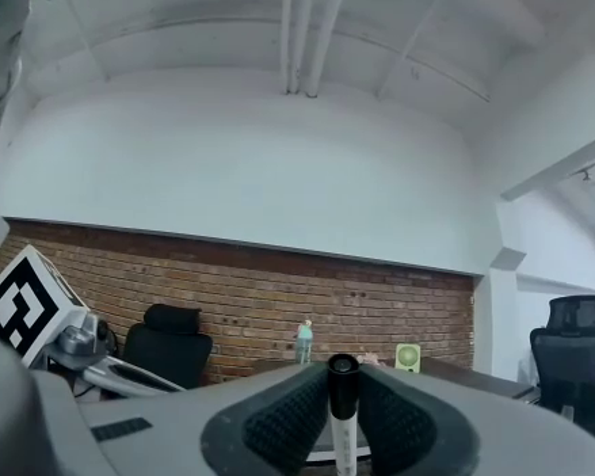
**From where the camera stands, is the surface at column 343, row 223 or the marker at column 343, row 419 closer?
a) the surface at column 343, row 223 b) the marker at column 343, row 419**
b

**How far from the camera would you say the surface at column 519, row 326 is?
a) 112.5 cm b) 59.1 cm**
a

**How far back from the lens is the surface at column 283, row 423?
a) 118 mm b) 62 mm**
b

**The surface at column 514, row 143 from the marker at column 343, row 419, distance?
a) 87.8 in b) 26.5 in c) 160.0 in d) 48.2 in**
a

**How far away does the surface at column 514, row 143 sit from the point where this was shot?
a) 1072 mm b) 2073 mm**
a

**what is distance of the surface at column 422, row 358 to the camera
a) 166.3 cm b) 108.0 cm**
b

